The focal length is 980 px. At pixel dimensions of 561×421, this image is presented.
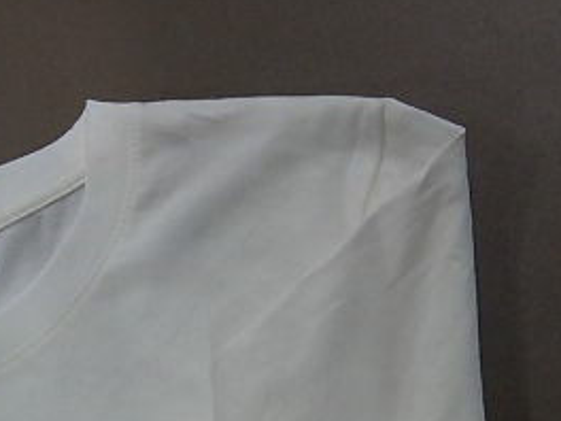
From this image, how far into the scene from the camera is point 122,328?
1.301 ft

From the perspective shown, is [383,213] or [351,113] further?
[351,113]

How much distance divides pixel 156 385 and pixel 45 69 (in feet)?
0.52

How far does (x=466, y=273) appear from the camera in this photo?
34.4 centimetres

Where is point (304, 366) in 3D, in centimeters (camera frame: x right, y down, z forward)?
(0.9, 5.4, 34.0)

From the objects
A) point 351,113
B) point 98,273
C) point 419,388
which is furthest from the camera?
point 98,273

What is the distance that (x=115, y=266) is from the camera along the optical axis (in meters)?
0.41

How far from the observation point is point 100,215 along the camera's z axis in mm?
414

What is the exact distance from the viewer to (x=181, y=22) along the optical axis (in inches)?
16.80

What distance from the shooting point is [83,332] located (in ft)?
1.32

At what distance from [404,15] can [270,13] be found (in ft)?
0.18

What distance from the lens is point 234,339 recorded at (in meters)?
0.35

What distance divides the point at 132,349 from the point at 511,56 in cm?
18.2

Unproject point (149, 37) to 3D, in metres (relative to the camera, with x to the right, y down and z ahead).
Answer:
(-0.056, -0.074, 0.431)

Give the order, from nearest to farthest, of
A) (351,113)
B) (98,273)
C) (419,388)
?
(419,388), (351,113), (98,273)

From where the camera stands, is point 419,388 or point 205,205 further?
point 205,205

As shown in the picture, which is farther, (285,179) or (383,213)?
(285,179)

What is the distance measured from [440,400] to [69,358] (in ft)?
0.52

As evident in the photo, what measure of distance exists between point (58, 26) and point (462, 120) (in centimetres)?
19.2

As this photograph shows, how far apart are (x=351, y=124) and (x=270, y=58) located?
0.05 metres

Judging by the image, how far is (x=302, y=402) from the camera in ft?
1.11

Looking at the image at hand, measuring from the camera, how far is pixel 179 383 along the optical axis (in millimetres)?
380

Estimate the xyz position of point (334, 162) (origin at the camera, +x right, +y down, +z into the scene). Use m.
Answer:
(0.020, -0.018, 0.383)
